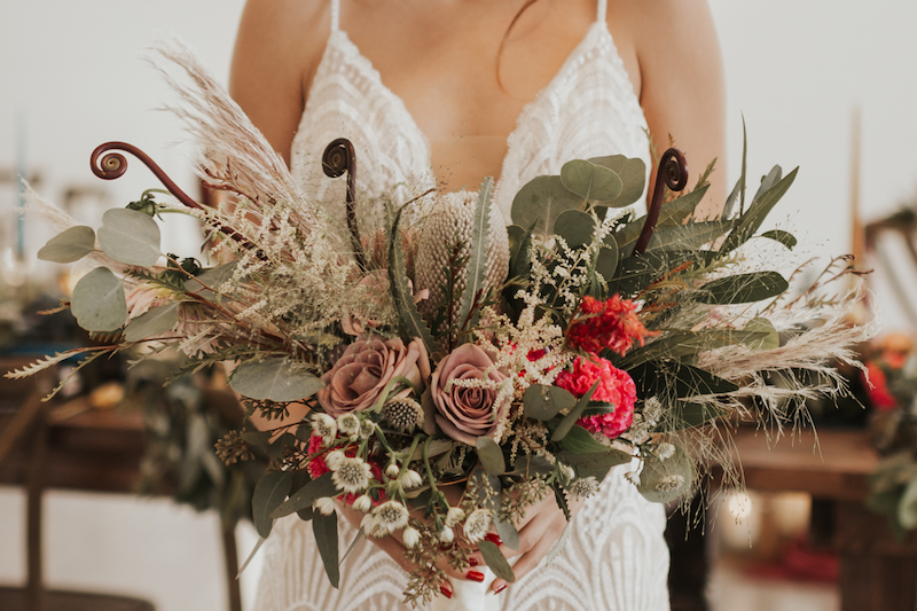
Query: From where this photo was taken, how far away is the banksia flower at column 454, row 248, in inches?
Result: 28.8
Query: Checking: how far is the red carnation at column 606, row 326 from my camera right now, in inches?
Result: 27.1
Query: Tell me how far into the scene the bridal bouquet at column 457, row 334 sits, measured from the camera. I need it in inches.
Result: 29.0
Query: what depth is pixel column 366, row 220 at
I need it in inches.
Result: 31.3
